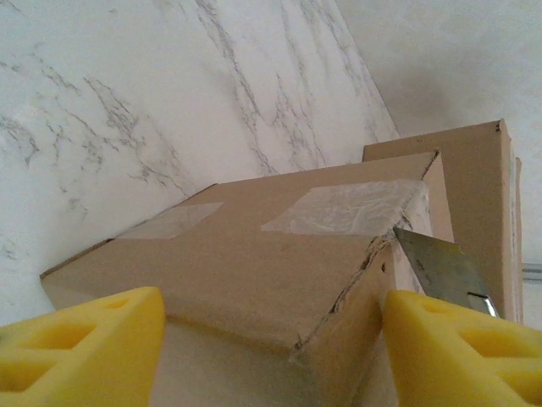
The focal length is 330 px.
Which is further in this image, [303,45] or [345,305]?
[303,45]

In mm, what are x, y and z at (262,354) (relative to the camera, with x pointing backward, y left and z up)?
(-74, 2, -34)

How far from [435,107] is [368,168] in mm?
422

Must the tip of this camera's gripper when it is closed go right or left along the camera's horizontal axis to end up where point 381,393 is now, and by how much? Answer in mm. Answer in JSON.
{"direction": "right", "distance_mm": 30}

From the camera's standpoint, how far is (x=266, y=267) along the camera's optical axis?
102mm

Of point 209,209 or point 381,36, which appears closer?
point 209,209

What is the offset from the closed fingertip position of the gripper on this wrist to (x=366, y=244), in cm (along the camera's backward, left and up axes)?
(-0.1, -2.7, 1.7)

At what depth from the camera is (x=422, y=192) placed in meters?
0.124

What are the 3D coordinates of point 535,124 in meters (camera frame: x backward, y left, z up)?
(-0.468, -0.379, 0.111)

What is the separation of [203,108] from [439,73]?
1.203 feet

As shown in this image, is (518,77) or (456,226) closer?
(456,226)

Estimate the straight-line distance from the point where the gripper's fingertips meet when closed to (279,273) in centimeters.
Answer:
0.9

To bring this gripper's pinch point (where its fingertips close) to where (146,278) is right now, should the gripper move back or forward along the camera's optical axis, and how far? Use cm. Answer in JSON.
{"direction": "forward", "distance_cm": 2.7}

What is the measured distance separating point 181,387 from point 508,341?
9.2cm

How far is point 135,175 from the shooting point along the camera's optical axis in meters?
0.214

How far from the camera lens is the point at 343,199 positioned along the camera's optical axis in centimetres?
13.4

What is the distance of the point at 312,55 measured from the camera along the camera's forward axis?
1.248 ft

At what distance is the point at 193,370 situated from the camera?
0.319ft

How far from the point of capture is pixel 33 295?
0.168 meters

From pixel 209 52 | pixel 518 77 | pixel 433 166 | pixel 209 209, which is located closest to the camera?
pixel 433 166

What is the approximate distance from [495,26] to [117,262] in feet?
1.549

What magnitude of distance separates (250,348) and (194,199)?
164 millimetres

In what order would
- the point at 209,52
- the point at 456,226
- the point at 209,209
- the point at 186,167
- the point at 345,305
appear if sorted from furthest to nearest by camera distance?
the point at 456,226 > the point at 209,52 > the point at 186,167 > the point at 209,209 > the point at 345,305

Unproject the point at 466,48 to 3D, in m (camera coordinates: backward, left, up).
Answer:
(-0.419, -0.251, 0.195)

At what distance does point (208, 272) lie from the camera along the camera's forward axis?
0.111 metres

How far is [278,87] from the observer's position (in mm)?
330

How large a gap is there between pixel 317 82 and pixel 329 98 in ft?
0.092
